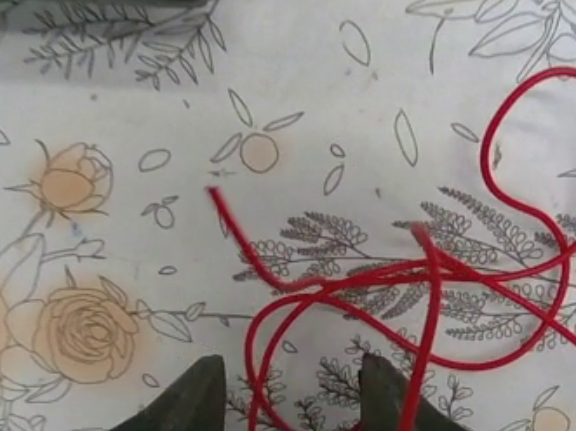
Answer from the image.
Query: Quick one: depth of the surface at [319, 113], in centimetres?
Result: Roughly 16.3 cm from the viewpoint.
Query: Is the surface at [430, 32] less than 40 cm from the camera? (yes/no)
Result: yes
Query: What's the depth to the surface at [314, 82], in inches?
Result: Looks like 6.4 in.
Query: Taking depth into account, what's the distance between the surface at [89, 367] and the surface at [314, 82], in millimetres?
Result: That's roughly 92 mm.
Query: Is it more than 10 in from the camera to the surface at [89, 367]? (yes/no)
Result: no
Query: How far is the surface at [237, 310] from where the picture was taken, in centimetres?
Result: I'd estimate 17.0 cm.
